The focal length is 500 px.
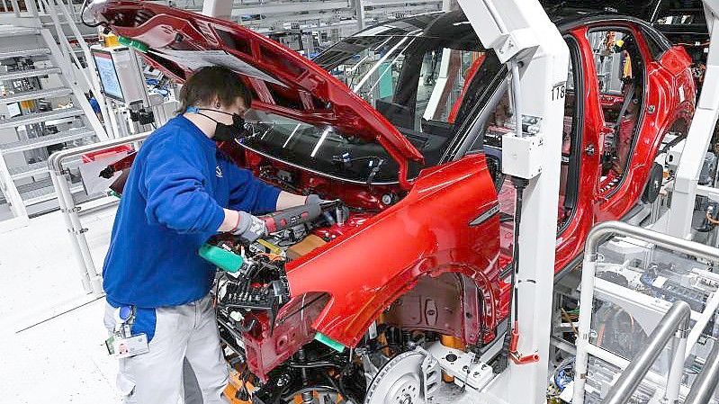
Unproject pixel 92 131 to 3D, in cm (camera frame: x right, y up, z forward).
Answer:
(-339, 89, 634)

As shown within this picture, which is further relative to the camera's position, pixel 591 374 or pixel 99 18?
pixel 591 374

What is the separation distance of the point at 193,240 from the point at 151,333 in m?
0.43

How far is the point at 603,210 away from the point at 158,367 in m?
2.59

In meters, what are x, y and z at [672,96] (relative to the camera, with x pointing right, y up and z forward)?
(2.21, 0.74, 3.54)

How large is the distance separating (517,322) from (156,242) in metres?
1.57

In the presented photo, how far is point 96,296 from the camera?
13.3 ft

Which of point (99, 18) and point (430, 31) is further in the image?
point (430, 31)

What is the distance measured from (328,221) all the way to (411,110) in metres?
0.83

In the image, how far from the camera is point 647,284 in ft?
7.20

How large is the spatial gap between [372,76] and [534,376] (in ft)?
5.91

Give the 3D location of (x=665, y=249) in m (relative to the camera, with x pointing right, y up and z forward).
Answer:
(1.52, -0.24, 2.48)

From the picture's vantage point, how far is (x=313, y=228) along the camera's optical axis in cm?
221

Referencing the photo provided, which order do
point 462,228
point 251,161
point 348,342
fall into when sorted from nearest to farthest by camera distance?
1. point 348,342
2. point 462,228
3. point 251,161

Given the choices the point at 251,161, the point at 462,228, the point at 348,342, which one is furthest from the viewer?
the point at 251,161

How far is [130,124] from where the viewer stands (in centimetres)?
576

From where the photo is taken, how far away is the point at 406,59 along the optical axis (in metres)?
3.05

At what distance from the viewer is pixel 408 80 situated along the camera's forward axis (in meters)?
3.02

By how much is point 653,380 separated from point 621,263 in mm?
520

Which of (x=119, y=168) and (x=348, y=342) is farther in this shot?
(x=119, y=168)

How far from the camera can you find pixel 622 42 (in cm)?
374

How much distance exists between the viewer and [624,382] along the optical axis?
1.31 m

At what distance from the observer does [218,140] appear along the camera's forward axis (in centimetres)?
210
